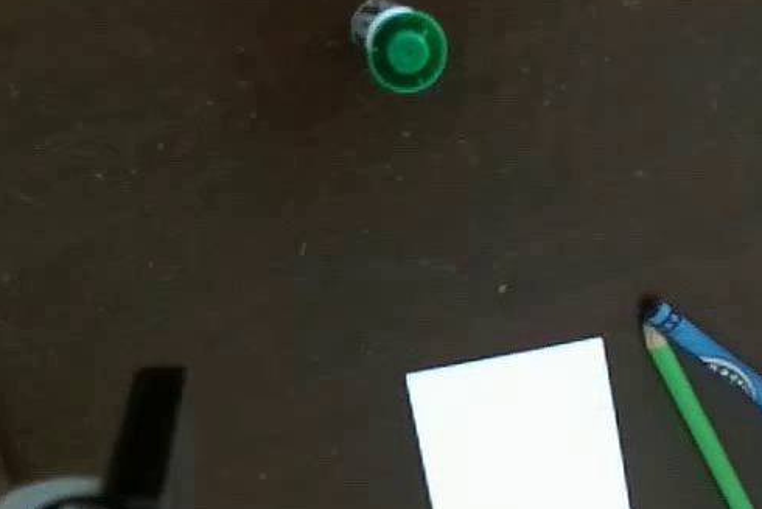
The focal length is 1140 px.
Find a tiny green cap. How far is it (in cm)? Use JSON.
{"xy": [411, 44], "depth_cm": 26.1}
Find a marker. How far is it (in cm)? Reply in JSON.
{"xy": [652, 340], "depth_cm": 39.8}
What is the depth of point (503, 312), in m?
0.40
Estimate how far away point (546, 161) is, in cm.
38.5
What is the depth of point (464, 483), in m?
0.42
